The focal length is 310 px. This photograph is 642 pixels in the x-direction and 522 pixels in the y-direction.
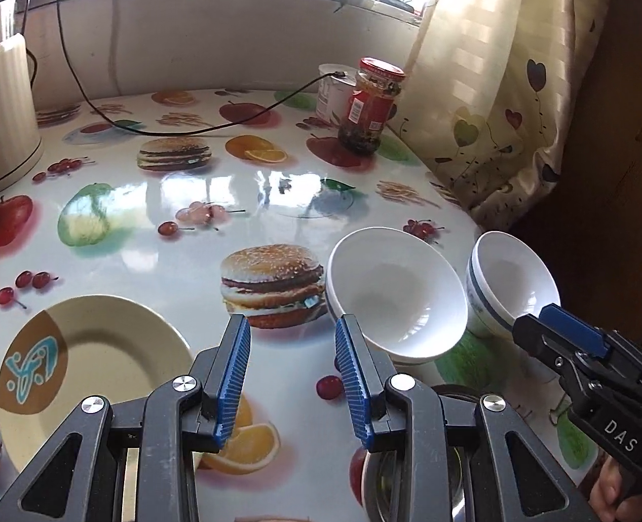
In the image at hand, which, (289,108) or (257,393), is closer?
(257,393)

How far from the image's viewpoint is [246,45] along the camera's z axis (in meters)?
0.442

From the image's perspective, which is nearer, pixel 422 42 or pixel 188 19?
pixel 188 19

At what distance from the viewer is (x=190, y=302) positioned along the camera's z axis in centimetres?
22.6

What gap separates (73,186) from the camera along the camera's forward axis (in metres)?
0.256

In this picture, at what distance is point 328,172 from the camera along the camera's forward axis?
0.385 m

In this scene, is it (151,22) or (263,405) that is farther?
(151,22)

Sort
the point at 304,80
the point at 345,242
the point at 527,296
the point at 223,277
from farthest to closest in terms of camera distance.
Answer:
the point at 304,80
the point at 527,296
the point at 223,277
the point at 345,242

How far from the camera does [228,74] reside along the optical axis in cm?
47.3

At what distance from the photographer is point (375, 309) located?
0.244 meters

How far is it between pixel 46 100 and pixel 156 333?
20.22 inches

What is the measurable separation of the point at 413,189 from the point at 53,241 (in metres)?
0.437

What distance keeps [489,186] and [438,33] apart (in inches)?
12.72

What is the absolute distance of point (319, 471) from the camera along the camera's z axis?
17.4 centimetres

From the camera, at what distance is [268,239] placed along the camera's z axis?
28.8 cm

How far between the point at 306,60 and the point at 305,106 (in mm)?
105

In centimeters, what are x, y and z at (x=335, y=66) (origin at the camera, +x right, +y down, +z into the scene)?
(3.1, -32.7, 45.5)

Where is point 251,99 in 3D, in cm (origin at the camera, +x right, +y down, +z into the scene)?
(-11.6, -27.9, 47.9)

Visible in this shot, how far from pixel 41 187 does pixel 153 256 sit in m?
0.190

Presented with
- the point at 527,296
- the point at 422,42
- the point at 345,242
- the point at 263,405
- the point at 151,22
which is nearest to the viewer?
the point at 263,405

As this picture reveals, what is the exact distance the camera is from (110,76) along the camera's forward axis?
371 millimetres

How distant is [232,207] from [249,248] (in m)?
0.055

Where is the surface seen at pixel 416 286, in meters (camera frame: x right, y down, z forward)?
(0.078, 0.021, 0.245)
